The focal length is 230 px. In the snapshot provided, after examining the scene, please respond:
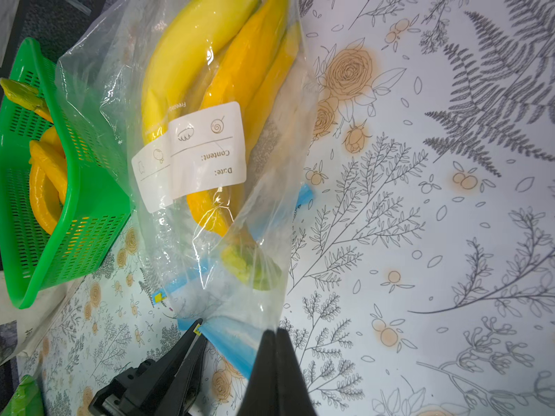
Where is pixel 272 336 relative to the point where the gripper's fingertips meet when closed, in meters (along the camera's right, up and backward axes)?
(0.000, 0.006, 0.008)

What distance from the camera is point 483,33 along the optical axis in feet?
0.534

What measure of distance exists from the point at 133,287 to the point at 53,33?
46.8cm

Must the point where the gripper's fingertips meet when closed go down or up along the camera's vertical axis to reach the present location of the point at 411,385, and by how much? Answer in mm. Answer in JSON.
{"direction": "down", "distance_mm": 67}

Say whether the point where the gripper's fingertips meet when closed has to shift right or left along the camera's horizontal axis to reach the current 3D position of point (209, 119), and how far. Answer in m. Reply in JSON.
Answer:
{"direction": "left", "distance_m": 0.047}

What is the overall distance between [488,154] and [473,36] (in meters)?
0.079

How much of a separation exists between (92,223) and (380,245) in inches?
13.91

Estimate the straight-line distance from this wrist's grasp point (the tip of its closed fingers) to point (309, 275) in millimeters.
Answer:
120

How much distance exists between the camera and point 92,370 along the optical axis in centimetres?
39.1

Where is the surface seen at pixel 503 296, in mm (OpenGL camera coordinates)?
(140, -52, -148)

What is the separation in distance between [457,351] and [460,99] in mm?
160

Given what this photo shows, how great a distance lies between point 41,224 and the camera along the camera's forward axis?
1.311ft

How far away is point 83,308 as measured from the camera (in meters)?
0.424

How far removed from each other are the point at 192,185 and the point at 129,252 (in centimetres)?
26.8

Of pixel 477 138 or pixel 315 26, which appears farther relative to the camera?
pixel 315 26

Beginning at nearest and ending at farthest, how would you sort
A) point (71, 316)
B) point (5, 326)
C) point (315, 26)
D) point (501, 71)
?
point (501, 71) → point (315, 26) → point (5, 326) → point (71, 316)

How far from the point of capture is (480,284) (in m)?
0.154

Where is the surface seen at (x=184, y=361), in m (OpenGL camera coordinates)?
(-0.096, -0.148, -0.237)

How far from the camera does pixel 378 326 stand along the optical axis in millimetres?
181

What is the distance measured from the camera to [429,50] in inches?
6.98

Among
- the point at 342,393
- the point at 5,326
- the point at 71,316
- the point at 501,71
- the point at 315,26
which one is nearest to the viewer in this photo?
the point at 501,71

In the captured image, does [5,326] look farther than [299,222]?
Yes

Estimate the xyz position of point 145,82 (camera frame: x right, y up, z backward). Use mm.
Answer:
(-109, 97, -190)

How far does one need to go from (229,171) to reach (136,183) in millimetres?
102

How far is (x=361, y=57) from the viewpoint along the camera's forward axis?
0.201 metres

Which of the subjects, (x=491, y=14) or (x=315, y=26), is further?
(x=315, y=26)

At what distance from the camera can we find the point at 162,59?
178 millimetres
